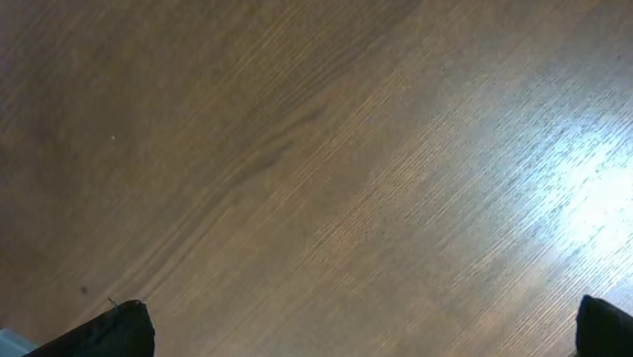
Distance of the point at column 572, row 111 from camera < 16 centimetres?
nope
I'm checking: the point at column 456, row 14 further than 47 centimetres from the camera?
nope
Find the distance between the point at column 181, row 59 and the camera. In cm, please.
Its depth is about 32.6 centimetres.
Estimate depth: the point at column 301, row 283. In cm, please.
35.0 centimetres.
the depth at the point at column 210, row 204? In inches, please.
The camera is 13.5 inches from the point at column 210, row 204.
